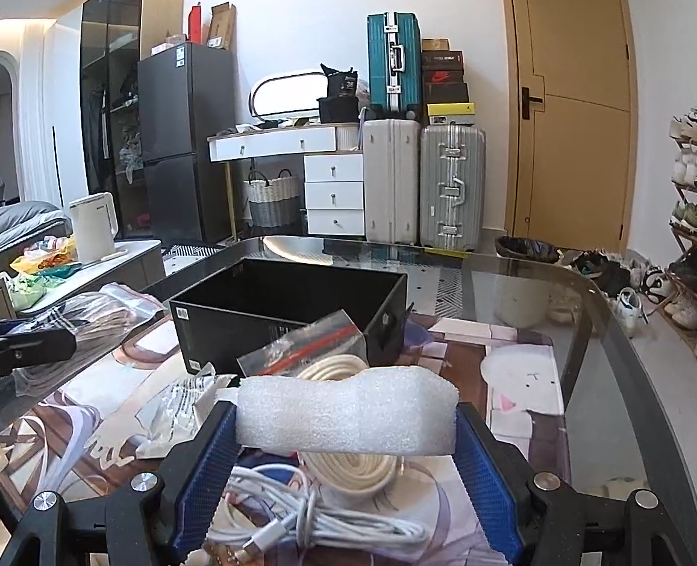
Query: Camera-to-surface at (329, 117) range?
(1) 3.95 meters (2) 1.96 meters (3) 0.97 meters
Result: 2
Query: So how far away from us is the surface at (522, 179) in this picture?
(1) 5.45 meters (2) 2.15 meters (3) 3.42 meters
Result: 2
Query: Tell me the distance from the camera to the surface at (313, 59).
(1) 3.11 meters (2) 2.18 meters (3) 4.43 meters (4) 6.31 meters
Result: 2
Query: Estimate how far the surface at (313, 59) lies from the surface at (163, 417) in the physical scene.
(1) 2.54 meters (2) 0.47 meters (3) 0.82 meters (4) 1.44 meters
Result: 1
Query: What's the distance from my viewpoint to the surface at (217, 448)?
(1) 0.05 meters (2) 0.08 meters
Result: 2
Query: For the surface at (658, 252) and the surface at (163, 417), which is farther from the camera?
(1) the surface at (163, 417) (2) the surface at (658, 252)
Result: 2
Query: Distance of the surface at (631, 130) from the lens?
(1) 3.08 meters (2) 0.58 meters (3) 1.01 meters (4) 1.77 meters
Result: 4
